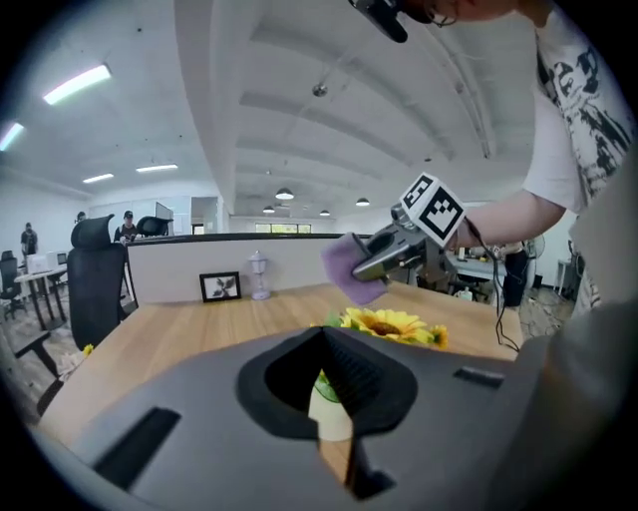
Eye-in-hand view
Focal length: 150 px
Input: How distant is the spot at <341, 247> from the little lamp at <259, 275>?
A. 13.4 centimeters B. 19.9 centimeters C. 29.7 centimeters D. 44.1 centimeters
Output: D
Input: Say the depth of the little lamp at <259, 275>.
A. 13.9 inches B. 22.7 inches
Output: B
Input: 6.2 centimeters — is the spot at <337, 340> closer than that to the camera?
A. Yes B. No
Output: B
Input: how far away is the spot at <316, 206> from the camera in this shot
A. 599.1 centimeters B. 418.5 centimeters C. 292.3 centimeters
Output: A
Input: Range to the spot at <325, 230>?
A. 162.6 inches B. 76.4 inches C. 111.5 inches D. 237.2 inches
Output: D
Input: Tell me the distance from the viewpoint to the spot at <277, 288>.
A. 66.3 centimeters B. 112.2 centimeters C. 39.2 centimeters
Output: A
